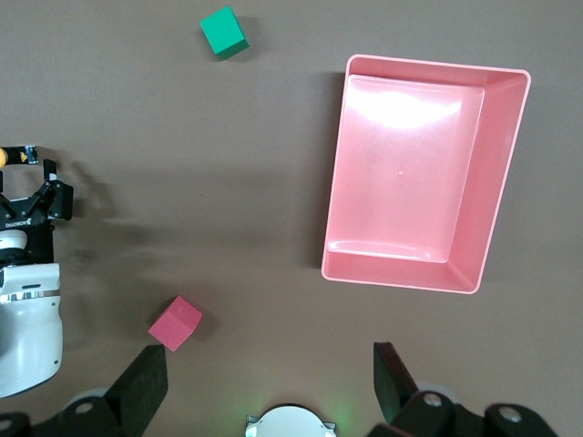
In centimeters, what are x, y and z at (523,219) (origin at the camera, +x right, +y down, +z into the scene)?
(39.8, 0.0, 60.6)

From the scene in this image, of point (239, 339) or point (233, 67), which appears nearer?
point (233, 67)

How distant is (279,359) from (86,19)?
2.246 feet

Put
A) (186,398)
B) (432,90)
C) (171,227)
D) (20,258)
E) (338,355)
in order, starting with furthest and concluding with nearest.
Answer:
(186,398) → (338,355) → (171,227) → (432,90) → (20,258)

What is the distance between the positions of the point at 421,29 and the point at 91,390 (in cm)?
92.9

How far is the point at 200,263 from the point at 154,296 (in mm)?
119

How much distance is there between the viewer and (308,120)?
0.581 meters

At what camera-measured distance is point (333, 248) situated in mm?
631

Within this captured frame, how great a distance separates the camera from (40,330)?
0.422 meters

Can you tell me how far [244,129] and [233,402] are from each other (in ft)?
1.823

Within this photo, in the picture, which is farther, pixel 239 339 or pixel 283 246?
pixel 239 339

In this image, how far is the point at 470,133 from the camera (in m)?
0.572

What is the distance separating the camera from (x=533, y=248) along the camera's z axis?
2.027 ft

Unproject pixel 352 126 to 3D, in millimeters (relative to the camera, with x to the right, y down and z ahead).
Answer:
(96, -154, 578)

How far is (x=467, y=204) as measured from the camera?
1.910ft

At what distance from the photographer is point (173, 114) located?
588mm

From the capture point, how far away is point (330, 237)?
24.78 inches
